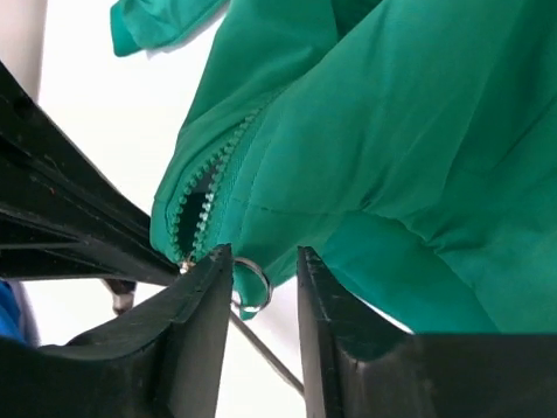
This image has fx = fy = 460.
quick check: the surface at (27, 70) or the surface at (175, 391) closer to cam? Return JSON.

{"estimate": "surface at (175, 391)"}

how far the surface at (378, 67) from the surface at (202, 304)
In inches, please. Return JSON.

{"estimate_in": 4.0}

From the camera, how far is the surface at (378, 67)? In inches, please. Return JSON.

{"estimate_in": 6.0}

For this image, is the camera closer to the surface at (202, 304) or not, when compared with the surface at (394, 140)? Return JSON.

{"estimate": true}

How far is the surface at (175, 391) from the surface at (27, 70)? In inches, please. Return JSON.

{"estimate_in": 29.6}

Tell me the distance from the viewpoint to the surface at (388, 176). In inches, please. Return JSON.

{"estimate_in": 6.7}

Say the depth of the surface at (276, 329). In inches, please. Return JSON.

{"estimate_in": 15.0}

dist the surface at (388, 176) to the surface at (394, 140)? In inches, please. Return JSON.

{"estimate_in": 0.6}

